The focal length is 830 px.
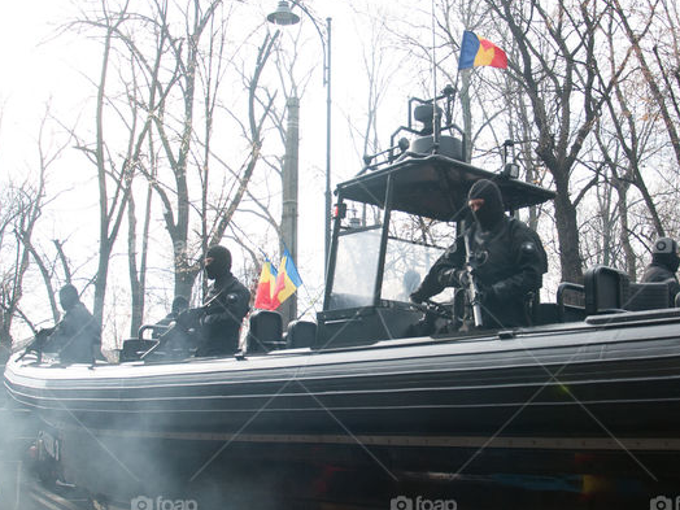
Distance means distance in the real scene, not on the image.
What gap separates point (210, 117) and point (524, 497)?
58.3ft

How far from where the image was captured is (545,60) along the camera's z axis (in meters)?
14.8

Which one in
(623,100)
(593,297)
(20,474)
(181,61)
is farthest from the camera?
(181,61)

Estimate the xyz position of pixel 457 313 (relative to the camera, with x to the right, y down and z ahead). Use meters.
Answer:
(0.76, 0.38, 5.37)

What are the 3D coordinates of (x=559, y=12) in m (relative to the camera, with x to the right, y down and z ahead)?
(3.82, -4.20, 14.31)

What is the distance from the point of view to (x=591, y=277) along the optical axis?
16.8 ft

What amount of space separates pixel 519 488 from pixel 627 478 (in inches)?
25.3

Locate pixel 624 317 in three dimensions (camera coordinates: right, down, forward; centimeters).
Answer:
(143, 31, 408)

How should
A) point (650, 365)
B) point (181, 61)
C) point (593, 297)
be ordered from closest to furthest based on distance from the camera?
1. point (650, 365)
2. point (593, 297)
3. point (181, 61)

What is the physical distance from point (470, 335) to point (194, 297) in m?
17.3

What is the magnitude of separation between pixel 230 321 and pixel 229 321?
11 mm

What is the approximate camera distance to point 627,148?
556 inches

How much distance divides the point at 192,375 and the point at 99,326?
386cm

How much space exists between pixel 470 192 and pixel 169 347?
3366 mm

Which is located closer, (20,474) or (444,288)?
(444,288)

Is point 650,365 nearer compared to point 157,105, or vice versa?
point 650,365

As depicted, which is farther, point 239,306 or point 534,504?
point 239,306

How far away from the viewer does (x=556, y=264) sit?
2487cm

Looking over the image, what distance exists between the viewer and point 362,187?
6.62 meters

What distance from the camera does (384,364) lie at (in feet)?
16.3

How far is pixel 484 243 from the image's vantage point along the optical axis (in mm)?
5519

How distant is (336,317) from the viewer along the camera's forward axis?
617 centimetres

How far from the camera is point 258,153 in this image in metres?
21.4
